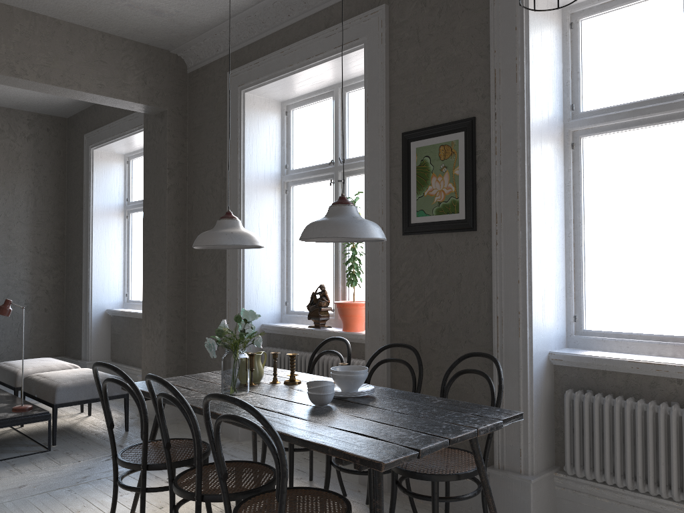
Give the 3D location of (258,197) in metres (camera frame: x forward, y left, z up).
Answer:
(4.82, 0.89, 0.48)

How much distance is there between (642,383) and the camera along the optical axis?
2.78 meters

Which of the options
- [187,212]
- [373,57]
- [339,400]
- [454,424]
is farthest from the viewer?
[187,212]

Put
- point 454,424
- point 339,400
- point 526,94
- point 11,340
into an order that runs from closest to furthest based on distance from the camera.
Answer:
point 454,424 → point 339,400 → point 526,94 → point 11,340

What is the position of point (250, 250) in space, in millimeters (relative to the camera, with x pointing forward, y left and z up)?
(4748, 937, 51)

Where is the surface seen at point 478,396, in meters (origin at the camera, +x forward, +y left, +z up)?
(3.16, -0.59, -0.75)

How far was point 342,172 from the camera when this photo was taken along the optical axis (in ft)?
14.8

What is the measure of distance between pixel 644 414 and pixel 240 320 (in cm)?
194

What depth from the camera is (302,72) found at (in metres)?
4.27

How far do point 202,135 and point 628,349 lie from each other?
386 centimetres

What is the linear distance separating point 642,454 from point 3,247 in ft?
23.2

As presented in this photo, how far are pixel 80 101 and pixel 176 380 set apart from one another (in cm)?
489

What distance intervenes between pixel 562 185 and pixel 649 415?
1251mm

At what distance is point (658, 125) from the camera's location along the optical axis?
2936 mm

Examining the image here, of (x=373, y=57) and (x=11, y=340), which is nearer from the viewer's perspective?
(x=373, y=57)

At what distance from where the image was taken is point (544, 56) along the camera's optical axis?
10.2ft

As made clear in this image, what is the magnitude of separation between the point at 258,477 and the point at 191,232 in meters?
3.21

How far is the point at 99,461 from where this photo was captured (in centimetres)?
416

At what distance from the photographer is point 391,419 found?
2.36 meters

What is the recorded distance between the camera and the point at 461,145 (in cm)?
325

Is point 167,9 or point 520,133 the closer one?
point 520,133

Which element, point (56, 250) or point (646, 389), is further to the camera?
point (56, 250)

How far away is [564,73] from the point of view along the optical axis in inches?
128
